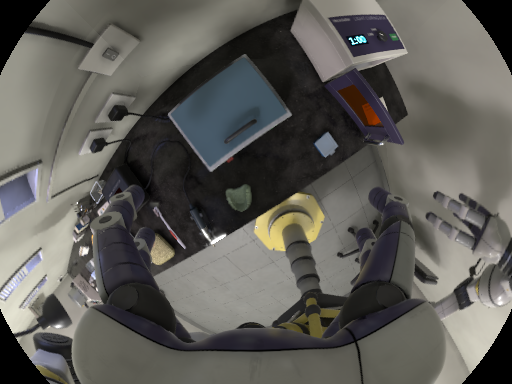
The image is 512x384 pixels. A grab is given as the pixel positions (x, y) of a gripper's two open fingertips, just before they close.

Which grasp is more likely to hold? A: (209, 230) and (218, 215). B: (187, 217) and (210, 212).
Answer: B

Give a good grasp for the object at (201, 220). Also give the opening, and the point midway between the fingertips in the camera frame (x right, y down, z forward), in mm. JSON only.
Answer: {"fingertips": [[195, 224], [210, 217]], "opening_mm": 61, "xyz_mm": [-165, 92, 507]}

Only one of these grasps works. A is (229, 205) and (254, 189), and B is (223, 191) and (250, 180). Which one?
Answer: A

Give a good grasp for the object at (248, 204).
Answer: [[227, 201], [254, 192]]

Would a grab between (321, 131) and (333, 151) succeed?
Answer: Yes

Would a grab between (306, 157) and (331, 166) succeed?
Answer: No

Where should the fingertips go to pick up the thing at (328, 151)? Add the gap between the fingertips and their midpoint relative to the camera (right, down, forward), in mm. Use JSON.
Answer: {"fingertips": [[316, 134], [331, 153]], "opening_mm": 73, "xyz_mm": [187, -131, 427]}

